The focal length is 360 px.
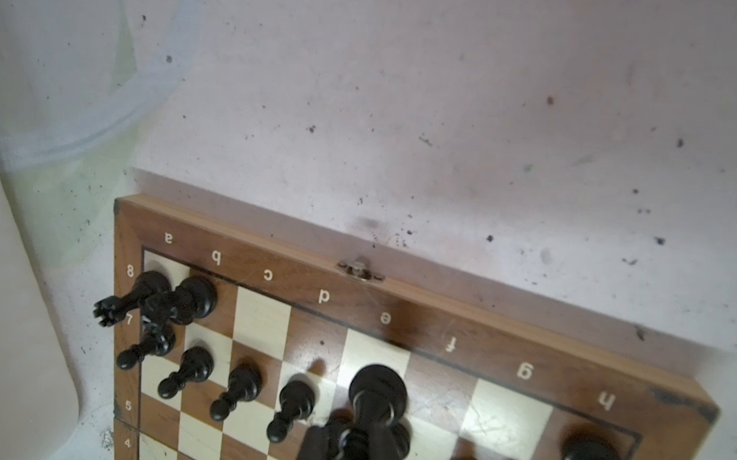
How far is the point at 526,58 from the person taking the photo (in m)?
0.122

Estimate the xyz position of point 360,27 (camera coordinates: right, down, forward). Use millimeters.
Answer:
(-3, -68, 133)

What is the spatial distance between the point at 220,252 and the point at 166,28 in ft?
0.305

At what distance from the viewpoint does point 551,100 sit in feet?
0.404

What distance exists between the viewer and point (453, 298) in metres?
0.144

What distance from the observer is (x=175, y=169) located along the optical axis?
167 millimetres

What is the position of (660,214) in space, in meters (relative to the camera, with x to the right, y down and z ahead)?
(0.093, -0.004, 0.123)

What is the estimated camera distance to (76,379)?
22.2 cm

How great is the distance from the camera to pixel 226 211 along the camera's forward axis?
0.164 meters

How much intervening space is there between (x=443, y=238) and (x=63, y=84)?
19.6 centimetres

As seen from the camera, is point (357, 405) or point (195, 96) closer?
point (357, 405)

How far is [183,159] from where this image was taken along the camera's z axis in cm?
16.4

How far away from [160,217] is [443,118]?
0.413 ft

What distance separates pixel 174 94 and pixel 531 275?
0.538 feet

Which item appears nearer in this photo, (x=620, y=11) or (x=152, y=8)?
(x=620, y=11)

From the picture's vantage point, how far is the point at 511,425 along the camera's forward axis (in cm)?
13.5

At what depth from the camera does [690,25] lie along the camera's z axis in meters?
0.111

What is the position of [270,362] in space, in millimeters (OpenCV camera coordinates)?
(-44, 55, 157)

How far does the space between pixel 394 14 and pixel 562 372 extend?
0.420 feet

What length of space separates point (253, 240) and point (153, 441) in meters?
0.130

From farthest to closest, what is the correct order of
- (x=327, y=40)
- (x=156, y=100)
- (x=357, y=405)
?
1. (x=156, y=100)
2. (x=327, y=40)
3. (x=357, y=405)

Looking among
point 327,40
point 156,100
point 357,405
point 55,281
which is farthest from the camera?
point 55,281

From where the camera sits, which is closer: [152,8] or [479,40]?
[479,40]
